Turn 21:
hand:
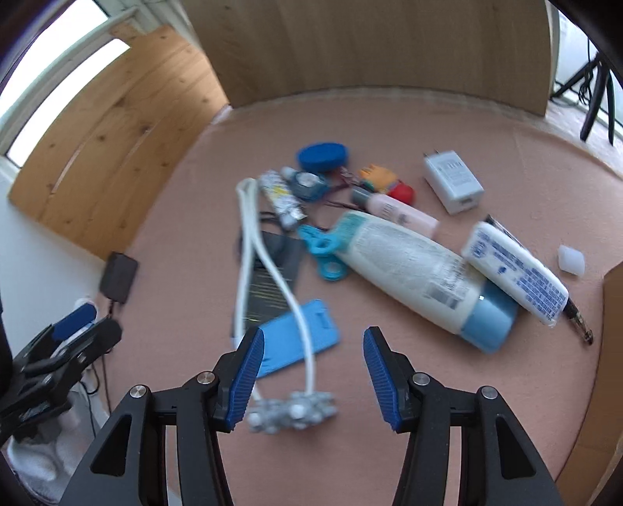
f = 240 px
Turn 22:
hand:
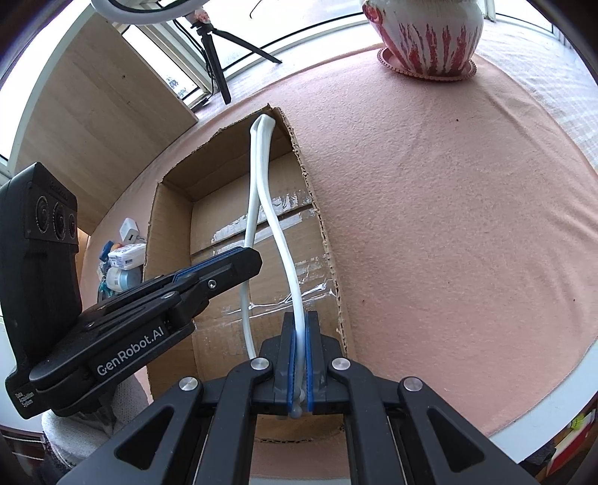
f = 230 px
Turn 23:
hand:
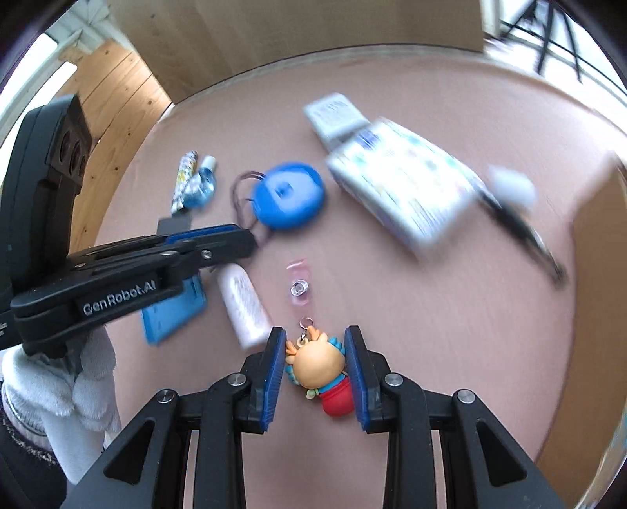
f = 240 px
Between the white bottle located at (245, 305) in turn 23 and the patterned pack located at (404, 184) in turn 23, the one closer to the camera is the patterned pack.
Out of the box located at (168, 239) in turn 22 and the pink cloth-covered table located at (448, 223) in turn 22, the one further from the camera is the box.
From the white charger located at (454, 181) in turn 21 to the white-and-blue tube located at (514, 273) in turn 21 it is 93mm.
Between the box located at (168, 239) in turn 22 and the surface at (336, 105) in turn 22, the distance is 252mm.
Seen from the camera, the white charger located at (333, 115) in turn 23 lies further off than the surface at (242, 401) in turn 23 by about 78mm.
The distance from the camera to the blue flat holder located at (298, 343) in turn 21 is 170mm.
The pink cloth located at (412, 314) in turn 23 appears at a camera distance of 117mm.
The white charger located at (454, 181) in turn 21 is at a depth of 159mm.
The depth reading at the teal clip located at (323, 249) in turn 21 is 175mm.
